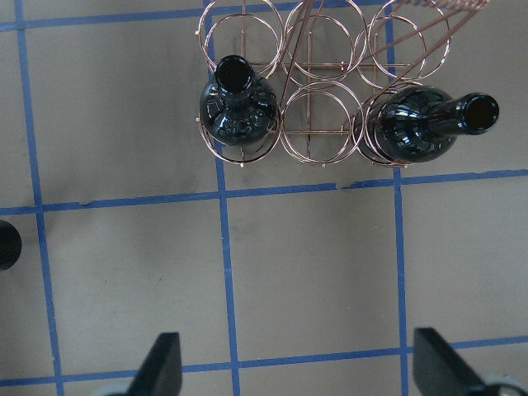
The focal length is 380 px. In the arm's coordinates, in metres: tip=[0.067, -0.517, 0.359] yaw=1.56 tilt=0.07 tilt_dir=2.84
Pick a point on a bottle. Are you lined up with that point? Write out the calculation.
Bottle: at (239, 106)
Where the gripper would land: (270, 234)
Error right in the image ≈ -0.027 m
Error up in the image ≈ 0.128 m
Image right, in the arm's axes = (cos(yaw), sin(yaw)) = (cos(1.56), sin(1.56)) = (0.011, 1.000)
Image up, in the arm's axes = (-sin(yaw), cos(yaw)) = (-1.000, 0.011)
Move = error right * image right + error up * image up = -0.027 * (0.011, 1.000) + 0.128 * (-1.000, 0.011) = (-0.128, -0.026) m
New position = tip + move = (0.067, -0.517) + (-0.128, -0.026) = (-0.061, -0.543) m
Distance to move = sqrt((-0.128)^2 + (-0.026)^2) = 0.131 m
Lined up (within 0.02 m)? 0.131 >= 0.02, so no
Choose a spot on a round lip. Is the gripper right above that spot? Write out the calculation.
Round lip: at (232, 58)
Where the gripper would land: (270, 234)
Error right in the image ≈ -0.030 m
Error up in the image ≈ 0.150 m
Image right, in the arm's axes = (cos(yaw), sin(yaw)) = (cos(1.56), sin(1.56)) = (0.011, 1.000)
Image up, in the arm's axes = (-sin(yaw), cos(yaw)) = (-1.000, 0.011)
Move = error right * image right + error up * image up = -0.030 * (0.011, 1.000) + 0.150 * (-1.000, 0.011) = (-0.150, -0.028) m
New position = tip + move = (0.067, -0.517) + (-0.150, -0.028) = (-0.083, -0.545) m
Distance to move = sqrt((-0.150)^2 + (-0.028)^2) = 0.153 m
Lined up (within 0.02 m)? 0.153 >= 0.02, so no
